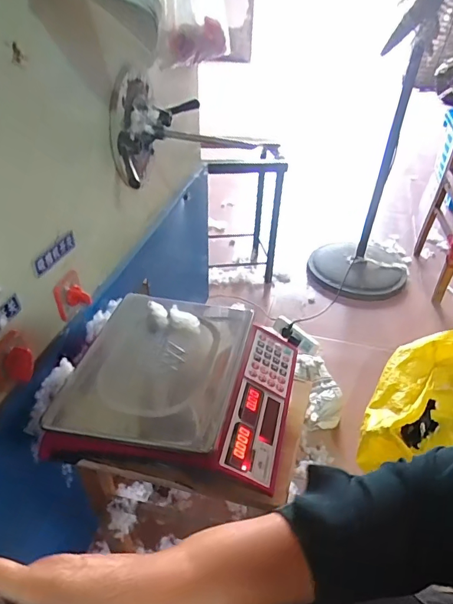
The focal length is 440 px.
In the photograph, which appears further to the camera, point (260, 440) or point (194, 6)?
point (194, 6)

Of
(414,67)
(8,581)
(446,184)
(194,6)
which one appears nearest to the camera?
(8,581)

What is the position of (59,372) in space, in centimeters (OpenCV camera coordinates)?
(-22.6, 10.3, 63.7)

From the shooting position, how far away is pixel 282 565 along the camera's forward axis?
0.262 metres

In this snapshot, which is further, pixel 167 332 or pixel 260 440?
pixel 167 332

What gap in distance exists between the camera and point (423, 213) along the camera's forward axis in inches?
92.21

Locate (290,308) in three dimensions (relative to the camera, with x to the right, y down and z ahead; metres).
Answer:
(0.259, 0.038, 1.720)

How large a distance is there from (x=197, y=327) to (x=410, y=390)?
2.373 ft

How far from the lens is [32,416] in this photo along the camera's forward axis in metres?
0.612

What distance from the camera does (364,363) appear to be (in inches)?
57.01

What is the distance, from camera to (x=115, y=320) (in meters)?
0.748

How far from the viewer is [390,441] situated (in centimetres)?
97.9

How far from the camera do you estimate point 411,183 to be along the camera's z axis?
2659 millimetres

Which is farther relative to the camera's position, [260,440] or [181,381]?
[181,381]

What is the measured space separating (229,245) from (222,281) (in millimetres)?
253

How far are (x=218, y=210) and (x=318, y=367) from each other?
1235 millimetres

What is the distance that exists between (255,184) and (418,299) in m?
0.949

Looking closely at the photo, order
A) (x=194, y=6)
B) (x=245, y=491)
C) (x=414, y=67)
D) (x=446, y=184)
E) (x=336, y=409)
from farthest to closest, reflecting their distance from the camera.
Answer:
(x=446, y=184)
(x=414, y=67)
(x=336, y=409)
(x=194, y=6)
(x=245, y=491)

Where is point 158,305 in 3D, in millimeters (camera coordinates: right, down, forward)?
(-105, 13, 746)

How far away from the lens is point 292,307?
1708 mm

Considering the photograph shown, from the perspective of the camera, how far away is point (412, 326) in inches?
65.09

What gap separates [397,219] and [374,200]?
0.368 m

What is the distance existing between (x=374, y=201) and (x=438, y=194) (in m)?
0.286
